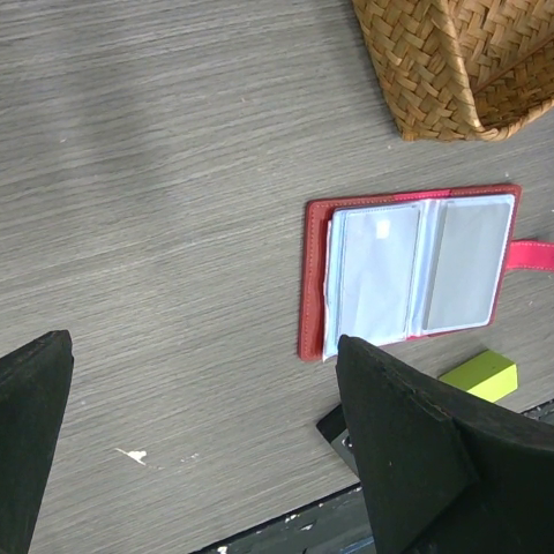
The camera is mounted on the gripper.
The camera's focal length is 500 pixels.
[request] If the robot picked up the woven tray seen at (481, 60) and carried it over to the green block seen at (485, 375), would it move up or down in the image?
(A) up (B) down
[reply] (B) down
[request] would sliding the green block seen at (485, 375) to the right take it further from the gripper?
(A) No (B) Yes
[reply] (B) Yes
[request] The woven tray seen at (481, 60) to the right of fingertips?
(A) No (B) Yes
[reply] (B) Yes
